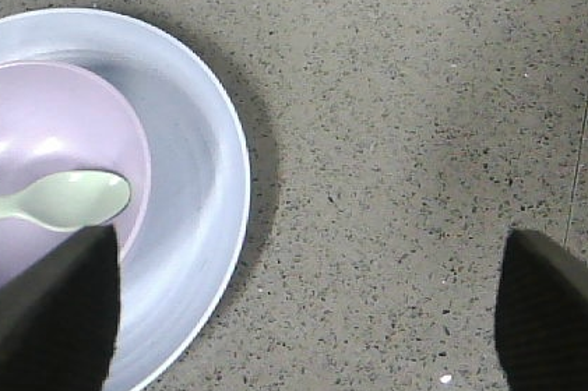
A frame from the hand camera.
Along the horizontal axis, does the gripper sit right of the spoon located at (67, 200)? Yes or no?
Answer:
Yes.
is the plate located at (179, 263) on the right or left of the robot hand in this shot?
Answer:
Left.
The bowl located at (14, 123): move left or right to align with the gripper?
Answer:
Right.
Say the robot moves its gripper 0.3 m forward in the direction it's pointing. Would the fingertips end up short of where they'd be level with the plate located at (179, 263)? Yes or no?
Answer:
No.
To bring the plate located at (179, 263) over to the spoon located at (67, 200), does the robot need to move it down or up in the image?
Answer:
Up.
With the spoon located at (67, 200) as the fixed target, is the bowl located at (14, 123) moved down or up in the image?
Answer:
Down.
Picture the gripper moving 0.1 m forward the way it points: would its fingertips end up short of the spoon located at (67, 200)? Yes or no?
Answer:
Yes.
